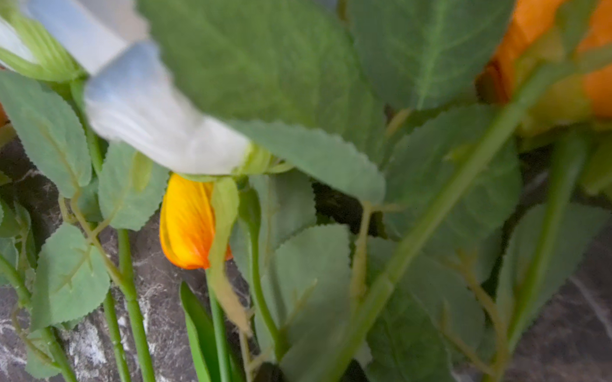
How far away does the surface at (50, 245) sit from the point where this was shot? 13.2 cm
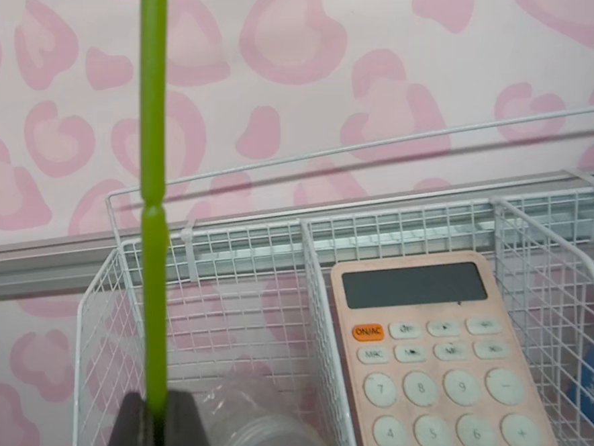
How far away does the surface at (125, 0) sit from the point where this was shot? 29.2 cm
